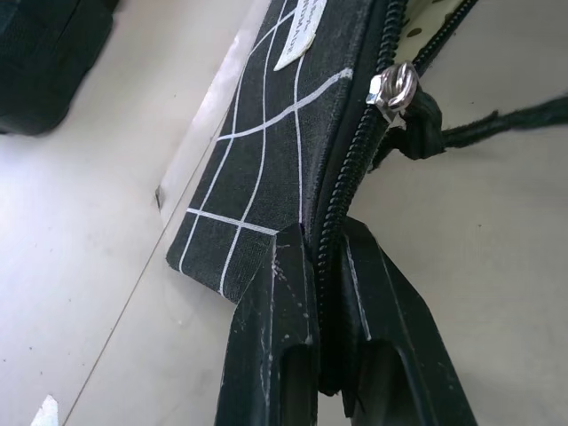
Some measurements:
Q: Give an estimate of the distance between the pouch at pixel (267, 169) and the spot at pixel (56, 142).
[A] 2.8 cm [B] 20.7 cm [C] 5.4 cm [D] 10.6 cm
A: B
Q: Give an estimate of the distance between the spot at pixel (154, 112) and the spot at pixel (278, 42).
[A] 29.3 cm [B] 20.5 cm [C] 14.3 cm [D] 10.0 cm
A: D
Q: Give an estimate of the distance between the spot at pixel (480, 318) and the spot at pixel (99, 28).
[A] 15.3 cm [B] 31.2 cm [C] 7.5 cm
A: B
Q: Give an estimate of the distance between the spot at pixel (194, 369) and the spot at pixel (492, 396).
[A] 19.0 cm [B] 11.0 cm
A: B
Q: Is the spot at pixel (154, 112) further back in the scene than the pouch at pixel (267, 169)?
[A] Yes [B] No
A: A
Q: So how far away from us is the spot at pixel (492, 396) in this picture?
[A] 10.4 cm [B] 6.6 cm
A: A
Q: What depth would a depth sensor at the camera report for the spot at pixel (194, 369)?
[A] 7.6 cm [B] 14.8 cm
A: B
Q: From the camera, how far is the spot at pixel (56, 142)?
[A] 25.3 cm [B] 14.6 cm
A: A
